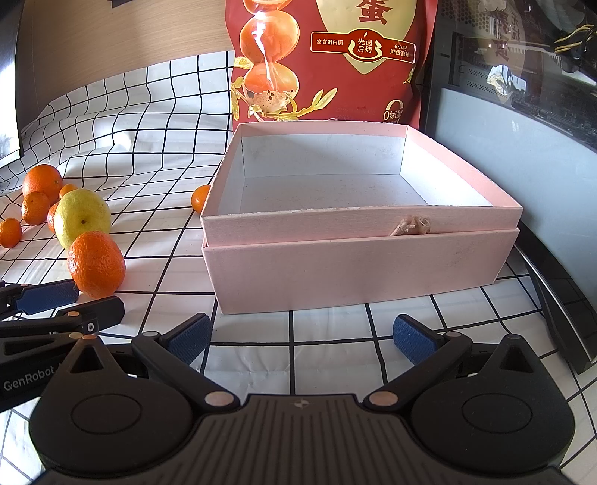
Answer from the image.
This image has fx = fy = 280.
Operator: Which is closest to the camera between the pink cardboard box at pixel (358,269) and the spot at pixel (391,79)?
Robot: pink cardboard box at pixel (358,269)
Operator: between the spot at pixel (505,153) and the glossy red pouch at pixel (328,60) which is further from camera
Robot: glossy red pouch at pixel (328,60)
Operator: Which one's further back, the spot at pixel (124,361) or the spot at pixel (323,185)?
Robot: spot at pixel (323,185)
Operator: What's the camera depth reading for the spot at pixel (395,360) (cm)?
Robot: 13.7
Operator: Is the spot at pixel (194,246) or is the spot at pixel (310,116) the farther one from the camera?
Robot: spot at pixel (310,116)
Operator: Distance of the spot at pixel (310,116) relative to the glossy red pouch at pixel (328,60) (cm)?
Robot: 7.2
